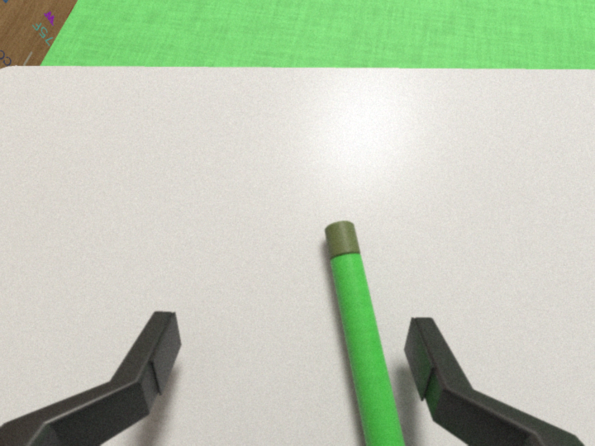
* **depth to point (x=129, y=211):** 15.4 centimeters.
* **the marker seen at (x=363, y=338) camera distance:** 12.2 centimeters.
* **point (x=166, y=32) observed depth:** 19.1 centimeters.
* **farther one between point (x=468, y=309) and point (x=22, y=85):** Point (x=22, y=85).
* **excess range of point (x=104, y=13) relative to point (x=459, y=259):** 5.3 centimeters.
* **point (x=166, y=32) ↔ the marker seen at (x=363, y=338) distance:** 18.9 centimeters.
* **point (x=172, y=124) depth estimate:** 17.0 centimeters.
